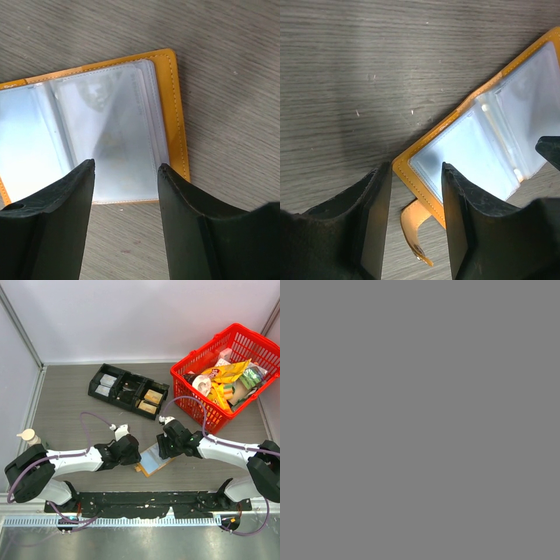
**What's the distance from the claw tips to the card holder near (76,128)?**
around 4.2 cm

